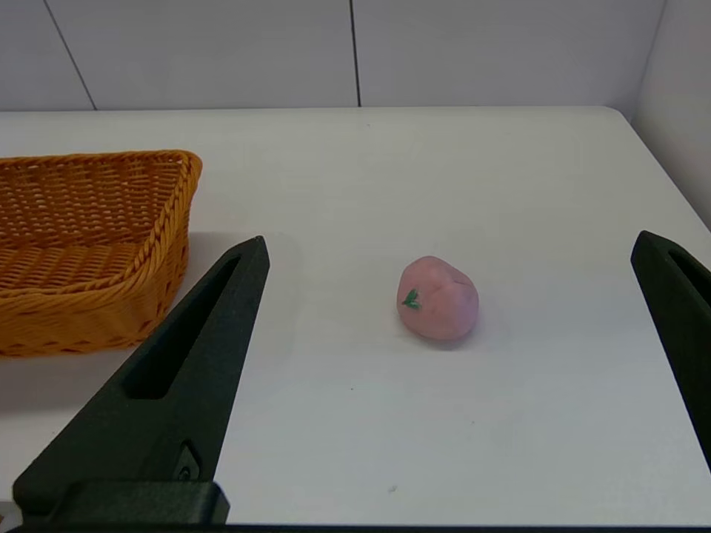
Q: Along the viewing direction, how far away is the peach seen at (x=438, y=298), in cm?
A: 30.7 centimetres
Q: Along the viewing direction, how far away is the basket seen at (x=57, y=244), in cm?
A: 41.6 centimetres
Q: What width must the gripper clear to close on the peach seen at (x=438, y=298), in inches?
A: 2.3 inches
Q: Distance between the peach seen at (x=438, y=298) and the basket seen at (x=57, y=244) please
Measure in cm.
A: 34.7 centimetres
